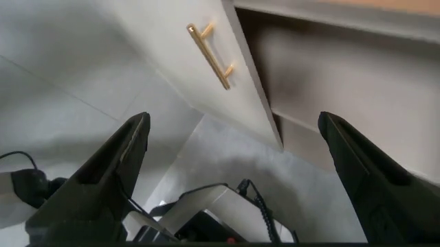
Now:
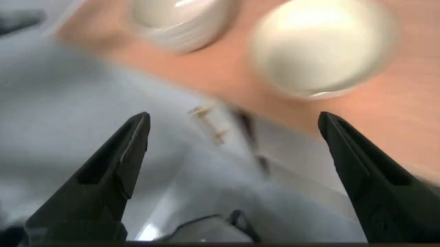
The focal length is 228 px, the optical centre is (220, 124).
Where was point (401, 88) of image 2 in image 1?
out of view
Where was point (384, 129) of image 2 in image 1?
out of view
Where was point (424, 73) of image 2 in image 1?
out of view
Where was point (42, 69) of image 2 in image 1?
out of view
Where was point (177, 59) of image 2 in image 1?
out of view
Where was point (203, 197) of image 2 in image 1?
[211, 167]
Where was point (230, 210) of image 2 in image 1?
[239, 180]
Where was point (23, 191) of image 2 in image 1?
[15, 136]
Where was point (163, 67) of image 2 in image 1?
out of view
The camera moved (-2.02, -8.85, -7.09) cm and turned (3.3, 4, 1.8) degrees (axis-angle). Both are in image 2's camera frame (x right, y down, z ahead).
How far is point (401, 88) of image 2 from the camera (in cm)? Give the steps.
Same point in image 1: out of view, so can't triangulate
Depth by eye ≈ 23.2 cm
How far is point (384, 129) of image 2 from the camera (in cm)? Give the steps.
Same point in image 1: out of view, so can't triangulate
Depth by eye ≈ 21.5 cm
